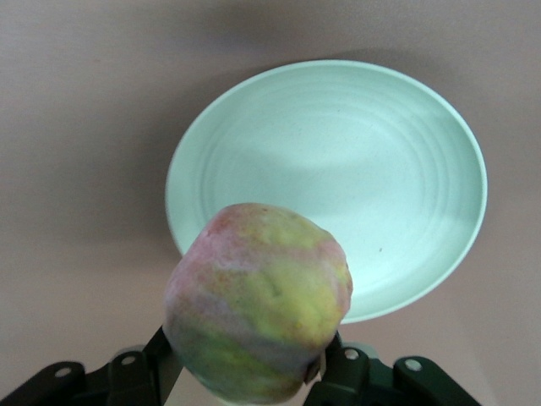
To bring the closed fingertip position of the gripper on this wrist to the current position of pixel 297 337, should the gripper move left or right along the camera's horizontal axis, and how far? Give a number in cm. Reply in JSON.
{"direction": "right", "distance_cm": 1.9}

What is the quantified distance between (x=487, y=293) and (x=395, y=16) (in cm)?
26.0

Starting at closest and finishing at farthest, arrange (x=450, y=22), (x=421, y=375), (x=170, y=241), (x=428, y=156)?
(x=421, y=375)
(x=450, y=22)
(x=428, y=156)
(x=170, y=241)

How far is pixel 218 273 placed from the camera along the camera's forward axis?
0.388ft

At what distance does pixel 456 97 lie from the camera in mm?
212

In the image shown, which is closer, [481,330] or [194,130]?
[194,130]

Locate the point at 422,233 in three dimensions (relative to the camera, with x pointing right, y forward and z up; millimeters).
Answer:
(123, 268, -24)

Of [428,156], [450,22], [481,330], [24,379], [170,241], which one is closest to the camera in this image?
[450,22]

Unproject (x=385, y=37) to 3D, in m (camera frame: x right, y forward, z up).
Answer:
(0.068, 0.196, 0.101)

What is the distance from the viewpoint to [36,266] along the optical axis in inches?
13.02

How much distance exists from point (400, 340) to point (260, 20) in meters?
0.34

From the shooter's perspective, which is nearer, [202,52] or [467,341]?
[202,52]

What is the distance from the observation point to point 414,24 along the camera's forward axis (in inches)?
7.52

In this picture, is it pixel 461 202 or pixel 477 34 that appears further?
pixel 461 202

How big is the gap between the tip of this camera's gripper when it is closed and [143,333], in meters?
0.27

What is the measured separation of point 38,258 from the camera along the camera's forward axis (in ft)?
1.06

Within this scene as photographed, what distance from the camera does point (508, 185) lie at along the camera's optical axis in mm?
243

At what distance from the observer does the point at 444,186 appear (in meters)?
0.24

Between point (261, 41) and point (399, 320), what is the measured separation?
0.29 m

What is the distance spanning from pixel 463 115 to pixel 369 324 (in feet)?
0.74

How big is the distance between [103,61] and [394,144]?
206 millimetres

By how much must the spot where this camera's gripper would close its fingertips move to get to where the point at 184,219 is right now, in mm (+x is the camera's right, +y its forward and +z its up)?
(-60, 100, 47)

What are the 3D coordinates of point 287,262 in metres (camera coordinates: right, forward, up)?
(0.006, 0.120, -0.021)

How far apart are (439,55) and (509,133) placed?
0.251 feet

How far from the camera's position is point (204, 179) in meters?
0.26

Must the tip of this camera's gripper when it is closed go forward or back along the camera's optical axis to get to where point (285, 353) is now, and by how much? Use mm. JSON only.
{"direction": "back", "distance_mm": 52}

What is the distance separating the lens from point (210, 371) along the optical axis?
114 mm
